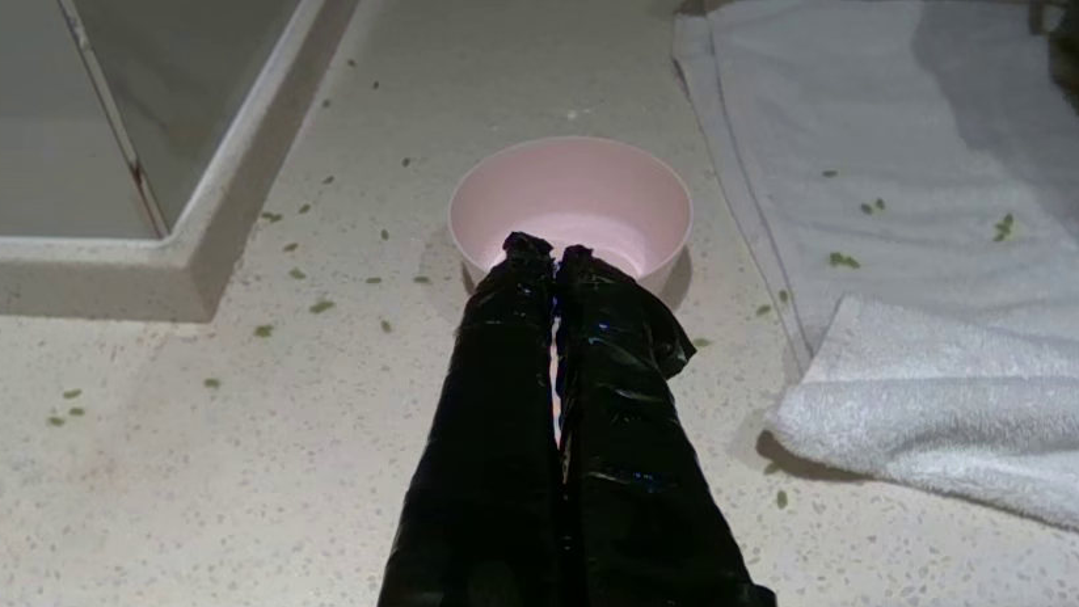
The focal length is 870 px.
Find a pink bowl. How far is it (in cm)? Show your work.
Location: (576, 189)
Endpoints: (450, 204), (691, 220)
Size in the image = √((691 − 450)² + (220 − 204)²) = 242 px
Real size ≈ 11.9 cm
Distance from the camera = focal length × real size / size in the image = 870 × 11.9 / 242 = 42.8 cm
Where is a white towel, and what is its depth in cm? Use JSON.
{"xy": [1054, 372], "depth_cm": 34.8}
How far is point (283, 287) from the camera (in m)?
0.453
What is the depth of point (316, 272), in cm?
46.0
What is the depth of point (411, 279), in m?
0.453
